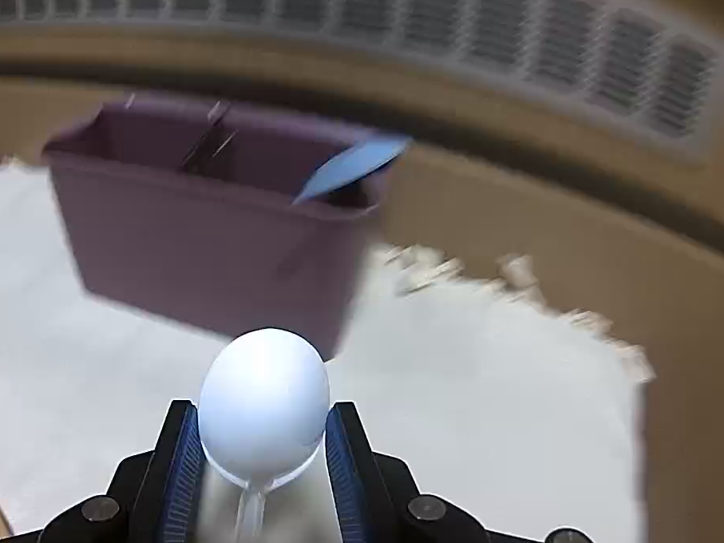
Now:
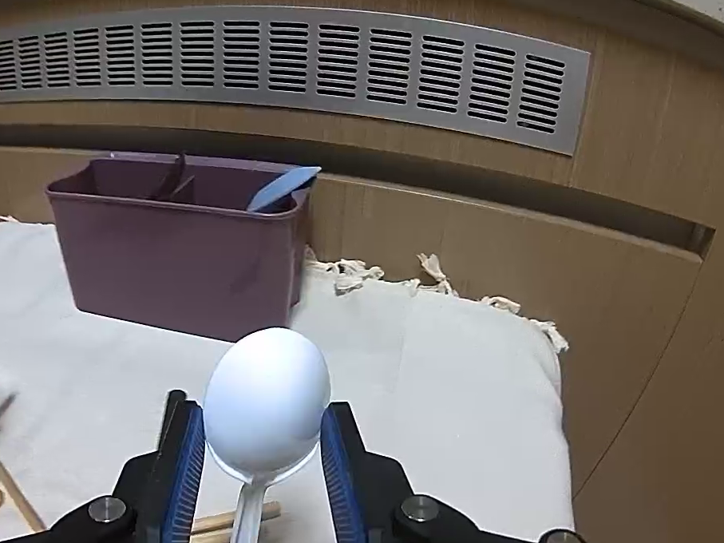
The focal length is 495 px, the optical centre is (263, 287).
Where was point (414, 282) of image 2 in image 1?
[496, 284]
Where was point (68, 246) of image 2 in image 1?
[71, 220]
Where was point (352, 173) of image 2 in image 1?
[440, 143]
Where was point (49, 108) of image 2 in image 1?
[56, 38]
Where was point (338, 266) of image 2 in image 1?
[406, 257]
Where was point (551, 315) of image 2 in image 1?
[642, 340]
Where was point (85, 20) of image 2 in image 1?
out of view
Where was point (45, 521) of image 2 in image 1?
out of view
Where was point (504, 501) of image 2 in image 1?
out of view
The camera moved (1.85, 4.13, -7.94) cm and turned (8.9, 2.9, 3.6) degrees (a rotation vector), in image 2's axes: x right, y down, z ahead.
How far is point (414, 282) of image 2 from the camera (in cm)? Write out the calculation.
Same point in image 1: (496, 284)
Lens distortion: too large to triangulate
Depth by eye ~ 39.2 cm
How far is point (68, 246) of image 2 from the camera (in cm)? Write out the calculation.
Same point in image 1: (71, 220)
Lens distortion: too large to triangulate
Depth by eye ~ 35.3 cm
